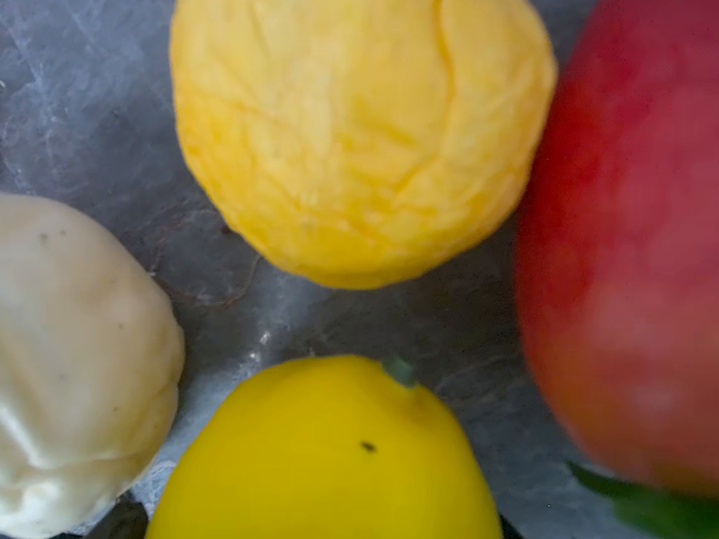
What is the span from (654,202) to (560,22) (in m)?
0.049

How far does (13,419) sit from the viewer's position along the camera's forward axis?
60mm

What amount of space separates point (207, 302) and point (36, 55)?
0.078 m

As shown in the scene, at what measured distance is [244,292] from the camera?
0.108 meters

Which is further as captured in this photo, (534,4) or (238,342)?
(238,342)

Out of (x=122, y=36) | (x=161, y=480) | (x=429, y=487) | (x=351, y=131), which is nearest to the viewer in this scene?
(x=351, y=131)

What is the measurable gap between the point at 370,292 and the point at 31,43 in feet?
0.362

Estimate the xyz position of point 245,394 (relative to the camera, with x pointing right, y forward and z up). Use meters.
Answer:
(-0.022, 0.077, -0.022)

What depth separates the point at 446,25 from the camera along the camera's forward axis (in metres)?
0.046

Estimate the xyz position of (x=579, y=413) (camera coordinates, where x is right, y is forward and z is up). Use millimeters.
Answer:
(28, 59, -17)

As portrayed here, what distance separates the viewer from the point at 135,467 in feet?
0.263

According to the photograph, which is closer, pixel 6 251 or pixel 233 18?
pixel 233 18

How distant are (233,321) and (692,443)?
92 mm

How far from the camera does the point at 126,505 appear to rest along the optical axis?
8.1 centimetres

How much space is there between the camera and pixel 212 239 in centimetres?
10.6

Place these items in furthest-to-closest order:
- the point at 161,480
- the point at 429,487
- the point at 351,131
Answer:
the point at 161,480, the point at 429,487, the point at 351,131

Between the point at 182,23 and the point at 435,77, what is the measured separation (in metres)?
0.030

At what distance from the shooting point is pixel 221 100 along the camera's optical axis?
0.047 m

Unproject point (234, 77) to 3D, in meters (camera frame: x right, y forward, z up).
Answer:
(-0.014, 0.045, 0.020)

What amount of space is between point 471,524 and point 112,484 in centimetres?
6.5

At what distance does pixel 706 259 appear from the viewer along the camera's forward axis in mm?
46

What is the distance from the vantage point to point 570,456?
0.102m
